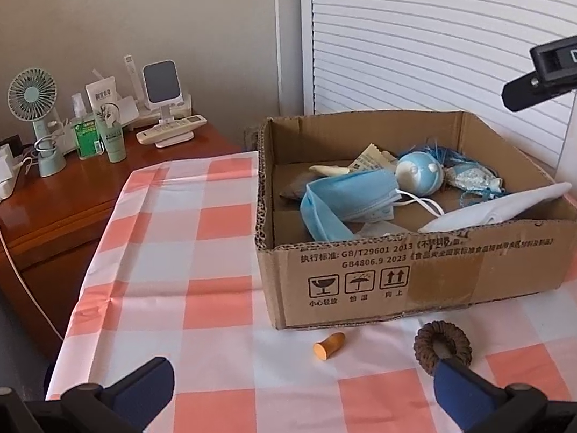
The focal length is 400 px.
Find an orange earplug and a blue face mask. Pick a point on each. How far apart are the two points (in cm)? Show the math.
Orange earplug: pixel (329, 345), depth ≈ 27.1 cm
Blue face mask: pixel (347, 198), depth ≈ 33.5 cm
Gap across the image ≈ 11.3 cm
Depth gap = 33.5 - 27.1 = 6.4 cm
Distance = √(gap across the image² + depth gap²) = √(11.3² + 6.4²) = 13.0 cm
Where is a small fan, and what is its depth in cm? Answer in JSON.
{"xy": [35, 120], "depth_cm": 58.8}
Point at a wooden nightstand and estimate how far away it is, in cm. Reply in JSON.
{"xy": [56, 211], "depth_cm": 54.3}
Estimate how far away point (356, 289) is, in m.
0.271
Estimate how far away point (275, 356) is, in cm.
27.9
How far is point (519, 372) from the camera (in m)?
0.253
